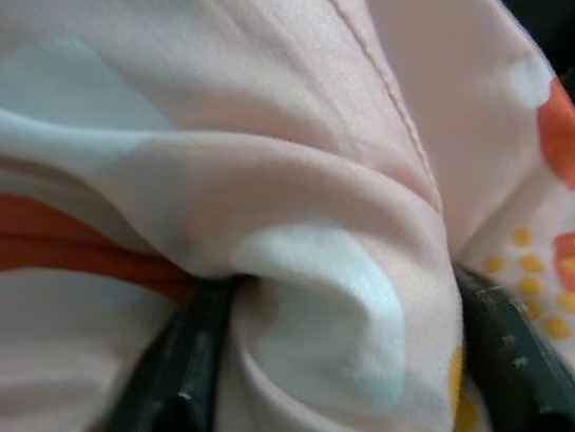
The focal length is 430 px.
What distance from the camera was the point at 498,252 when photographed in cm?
10.0

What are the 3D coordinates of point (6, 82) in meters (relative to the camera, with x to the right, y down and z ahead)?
(-0.042, -0.020, 0.066)

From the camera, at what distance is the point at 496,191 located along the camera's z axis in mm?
101

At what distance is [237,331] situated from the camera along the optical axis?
8.2cm

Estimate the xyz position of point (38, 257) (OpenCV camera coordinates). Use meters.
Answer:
(-0.048, 0.008, 0.086)

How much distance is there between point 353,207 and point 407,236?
0.011m

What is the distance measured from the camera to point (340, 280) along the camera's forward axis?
0.068 m

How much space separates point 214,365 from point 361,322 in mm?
29

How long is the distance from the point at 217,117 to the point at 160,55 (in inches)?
0.49

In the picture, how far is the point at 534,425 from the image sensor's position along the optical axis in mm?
67

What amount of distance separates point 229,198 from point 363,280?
0.026 metres

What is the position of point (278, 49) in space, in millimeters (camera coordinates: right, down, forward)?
(-2, -28, 72)

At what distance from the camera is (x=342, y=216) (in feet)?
0.234

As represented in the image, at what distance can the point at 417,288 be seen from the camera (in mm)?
73

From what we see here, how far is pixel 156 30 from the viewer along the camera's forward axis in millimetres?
66

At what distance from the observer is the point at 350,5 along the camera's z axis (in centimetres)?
8.5

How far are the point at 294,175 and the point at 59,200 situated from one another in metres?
0.046

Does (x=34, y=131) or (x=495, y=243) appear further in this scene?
(x=495, y=243)

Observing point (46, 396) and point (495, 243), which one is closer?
point (46, 396)

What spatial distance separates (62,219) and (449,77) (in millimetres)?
89
